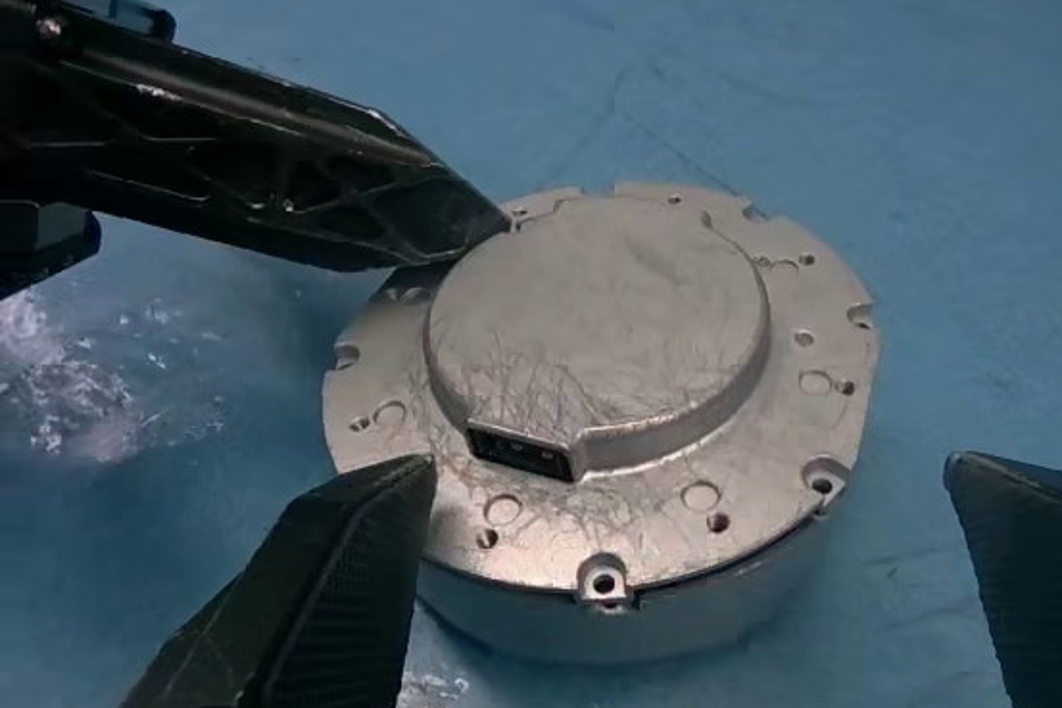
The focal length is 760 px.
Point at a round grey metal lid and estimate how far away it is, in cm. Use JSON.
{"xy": [634, 380], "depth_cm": 11.5}
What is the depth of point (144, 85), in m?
0.109
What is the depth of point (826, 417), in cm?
11.7
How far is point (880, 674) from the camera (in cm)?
13.6
